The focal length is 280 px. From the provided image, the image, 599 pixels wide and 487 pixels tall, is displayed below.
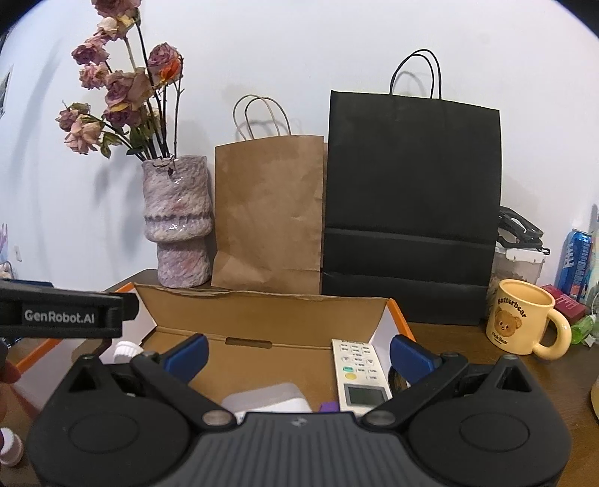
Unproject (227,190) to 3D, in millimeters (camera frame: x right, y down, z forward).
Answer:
(-131, -145, 476)

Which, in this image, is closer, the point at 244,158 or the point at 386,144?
the point at 386,144

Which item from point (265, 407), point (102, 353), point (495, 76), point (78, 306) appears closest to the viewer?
point (78, 306)

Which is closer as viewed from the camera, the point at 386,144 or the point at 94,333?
the point at 94,333

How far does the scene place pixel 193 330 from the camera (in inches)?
13.51

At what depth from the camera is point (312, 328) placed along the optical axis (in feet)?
1.054

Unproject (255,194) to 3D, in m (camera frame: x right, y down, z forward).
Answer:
(-0.075, -0.126, 0.451)

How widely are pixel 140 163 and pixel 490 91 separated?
2.534 ft

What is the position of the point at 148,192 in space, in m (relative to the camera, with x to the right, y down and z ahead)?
(-0.268, -0.137, 0.424)

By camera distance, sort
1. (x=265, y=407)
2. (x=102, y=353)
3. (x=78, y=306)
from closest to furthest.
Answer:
1. (x=78, y=306)
2. (x=265, y=407)
3. (x=102, y=353)

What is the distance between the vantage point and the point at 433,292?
1.222 feet

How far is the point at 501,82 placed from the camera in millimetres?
326

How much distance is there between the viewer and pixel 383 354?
26.5cm

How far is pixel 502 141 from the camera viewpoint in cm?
36.9

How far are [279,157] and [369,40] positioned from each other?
28.9 cm

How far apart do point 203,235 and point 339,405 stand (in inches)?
15.40

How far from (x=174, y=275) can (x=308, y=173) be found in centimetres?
30.2

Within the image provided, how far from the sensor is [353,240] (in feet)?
1.259

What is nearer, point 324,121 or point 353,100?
point 353,100

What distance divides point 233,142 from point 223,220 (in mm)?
145

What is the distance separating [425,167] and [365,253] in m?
0.149

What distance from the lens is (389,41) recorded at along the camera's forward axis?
1.172 feet

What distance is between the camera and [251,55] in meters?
0.421
